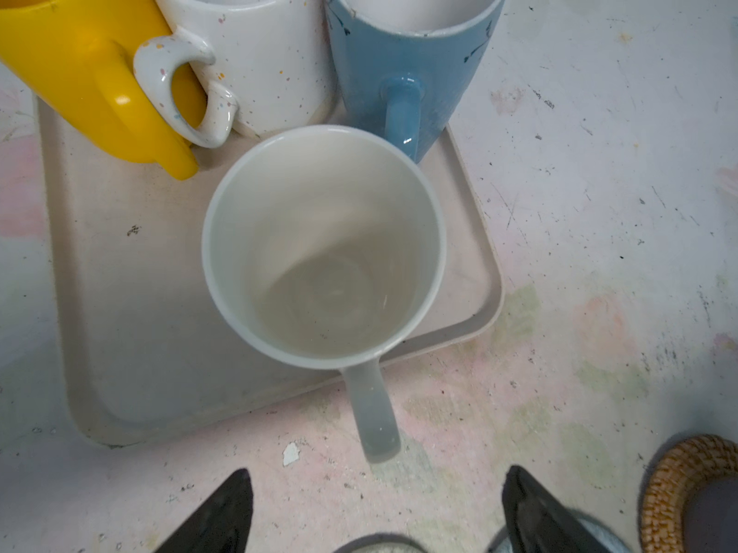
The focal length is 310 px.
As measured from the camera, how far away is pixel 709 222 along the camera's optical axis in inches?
9.30

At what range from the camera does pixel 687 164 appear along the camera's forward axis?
249mm

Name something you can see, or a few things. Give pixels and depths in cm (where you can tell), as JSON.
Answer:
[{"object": "tan coaster", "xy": [663, 483], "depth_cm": 18.1}, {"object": "light blue mug", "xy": [401, 72], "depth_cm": 14.1}, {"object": "cream-white mug", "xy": [324, 249]}, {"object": "tray", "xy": [137, 383], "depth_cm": 18.9}]

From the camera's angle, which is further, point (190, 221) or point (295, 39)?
point (190, 221)

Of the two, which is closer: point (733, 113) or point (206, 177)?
point (206, 177)

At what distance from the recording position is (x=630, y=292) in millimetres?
218

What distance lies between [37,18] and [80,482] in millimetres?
213

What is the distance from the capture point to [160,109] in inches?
6.02

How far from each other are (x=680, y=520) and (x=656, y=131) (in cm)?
26.6

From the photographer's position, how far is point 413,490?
0.179 meters

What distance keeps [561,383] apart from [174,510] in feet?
0.816

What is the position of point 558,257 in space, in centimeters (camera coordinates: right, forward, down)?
(13.8, 22.3, -1.2)

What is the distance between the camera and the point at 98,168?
0.741 feet

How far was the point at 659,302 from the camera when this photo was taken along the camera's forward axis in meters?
0.217

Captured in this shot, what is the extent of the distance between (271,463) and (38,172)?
24.5 centimetres

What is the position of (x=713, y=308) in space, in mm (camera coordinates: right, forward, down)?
(249, 217, 22)

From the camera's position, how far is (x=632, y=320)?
0.213 metres

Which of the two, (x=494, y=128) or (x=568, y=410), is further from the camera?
(x=494, y=128)
